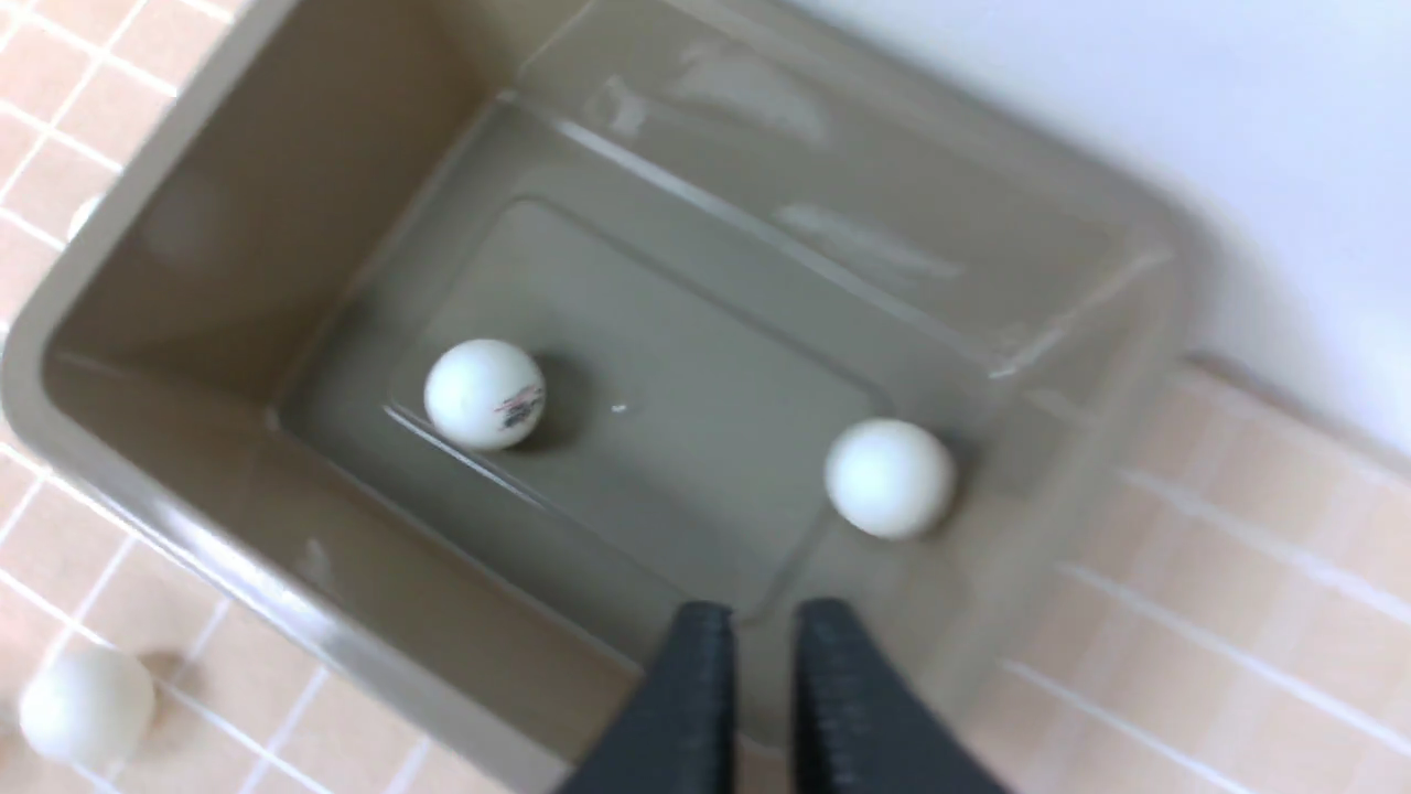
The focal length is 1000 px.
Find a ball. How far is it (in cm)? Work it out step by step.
Location: (889, 470)
Edge pixels: (827, 457), (950, 499)
Span in pixels = √((950 - 827)² + (499 - 457)²) = 130 px
Actual span ≈ 4.3 cm
Distance from the camera = focal length × actual span / span in pixels = 1000 × 4.3 / 130 = 33.1 cm
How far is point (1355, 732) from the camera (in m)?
0.33
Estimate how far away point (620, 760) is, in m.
0.08
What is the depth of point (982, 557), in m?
0.28
